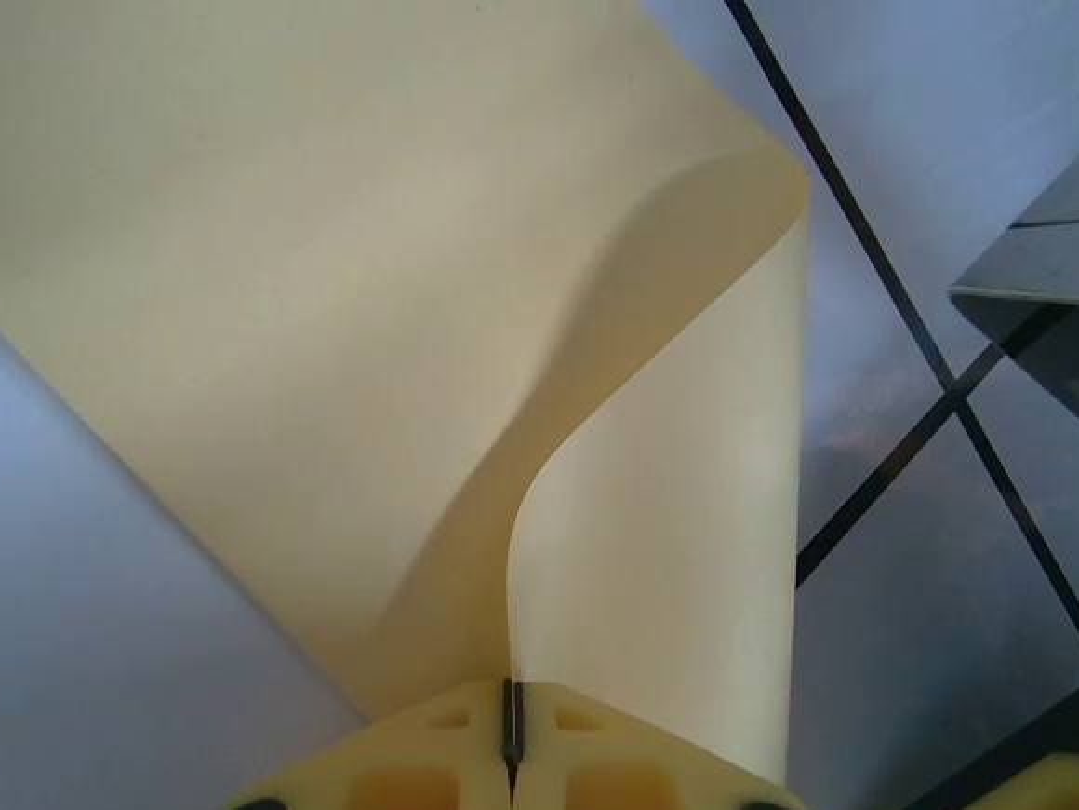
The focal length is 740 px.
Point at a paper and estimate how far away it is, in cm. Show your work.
Pixel: (333, 256)
Opposite edges: (41, 374), (797, 391)
Apparent size = √((797 − 41)² + (391 − 374)²) = 756 px
Physical size ≈ 10.0 cm
Distance from the camera = focal length × physical size ÷ apparent size = 740 × 10.0 ÷ 756 = 9.8 cm
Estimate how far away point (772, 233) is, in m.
0.115
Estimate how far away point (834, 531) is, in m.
0.121
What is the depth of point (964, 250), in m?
0.137
